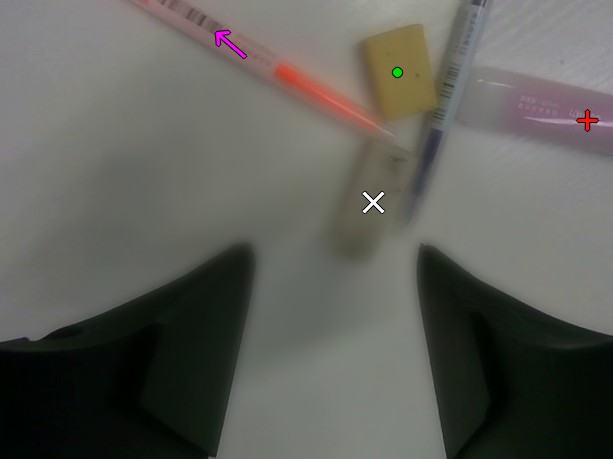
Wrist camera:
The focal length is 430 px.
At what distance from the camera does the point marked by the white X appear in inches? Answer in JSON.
{"estimate_in": 7.4}

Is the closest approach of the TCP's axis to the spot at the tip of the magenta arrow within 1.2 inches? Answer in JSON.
{"estimate": false}

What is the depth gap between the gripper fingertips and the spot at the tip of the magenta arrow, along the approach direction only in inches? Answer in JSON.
{"estimate_in": 2.6}

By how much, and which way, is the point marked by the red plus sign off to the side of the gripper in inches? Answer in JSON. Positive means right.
{"right_in": 4.3}

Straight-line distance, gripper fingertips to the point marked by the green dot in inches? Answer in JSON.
{"estimate_in": 3.0}

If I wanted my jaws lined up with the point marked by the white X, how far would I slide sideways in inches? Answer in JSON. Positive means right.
{"right_in": 0.7}

